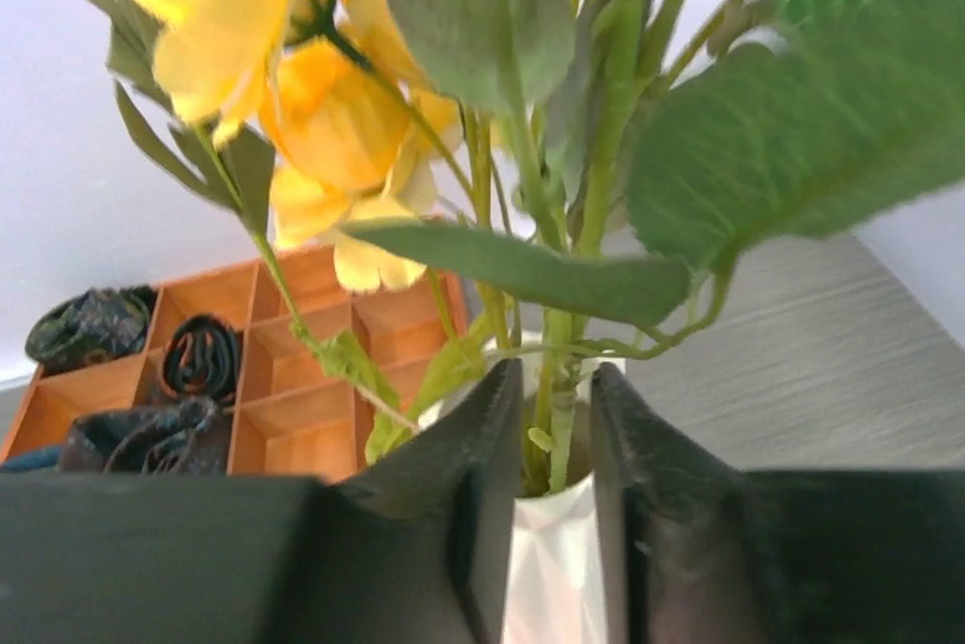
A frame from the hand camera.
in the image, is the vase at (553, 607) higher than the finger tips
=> No.
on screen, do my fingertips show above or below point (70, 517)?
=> Above.
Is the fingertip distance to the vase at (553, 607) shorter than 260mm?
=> Yes.
